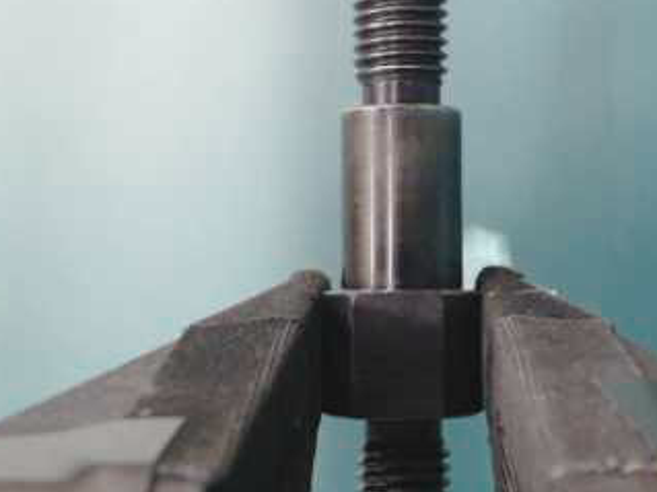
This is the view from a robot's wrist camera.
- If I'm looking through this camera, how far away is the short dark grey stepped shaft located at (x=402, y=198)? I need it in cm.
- 15.4 centimetres
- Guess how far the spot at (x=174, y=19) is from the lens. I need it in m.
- 0.262 metres
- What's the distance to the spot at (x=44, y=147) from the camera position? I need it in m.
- 0.255 metres
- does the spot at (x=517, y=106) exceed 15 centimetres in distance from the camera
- yes
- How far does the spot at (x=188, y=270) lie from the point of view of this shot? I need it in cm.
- 24.1 centimetres
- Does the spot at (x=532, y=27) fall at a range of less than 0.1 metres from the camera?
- no
